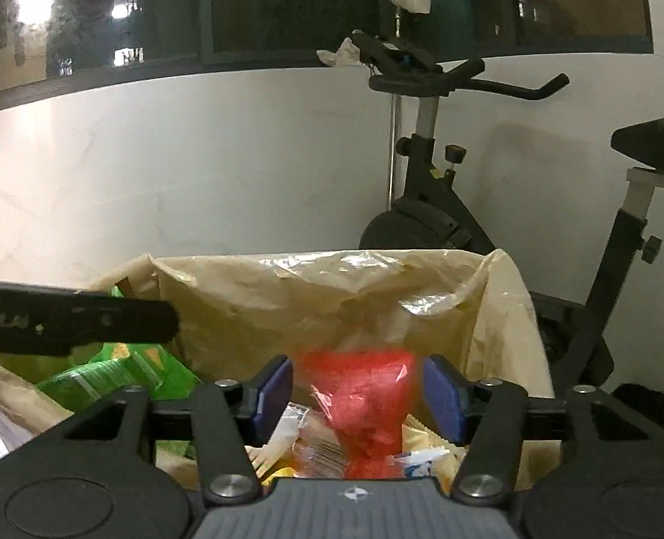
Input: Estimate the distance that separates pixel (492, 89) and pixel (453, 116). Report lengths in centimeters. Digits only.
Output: 23.5
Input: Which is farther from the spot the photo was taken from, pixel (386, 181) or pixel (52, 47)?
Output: pixel (386, 181)
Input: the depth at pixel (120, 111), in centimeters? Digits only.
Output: 96.9
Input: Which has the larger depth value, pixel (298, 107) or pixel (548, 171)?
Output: pixel (298, 107)
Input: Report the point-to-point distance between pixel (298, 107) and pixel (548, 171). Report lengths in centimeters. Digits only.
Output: 77.2
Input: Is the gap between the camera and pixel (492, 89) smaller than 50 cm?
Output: no
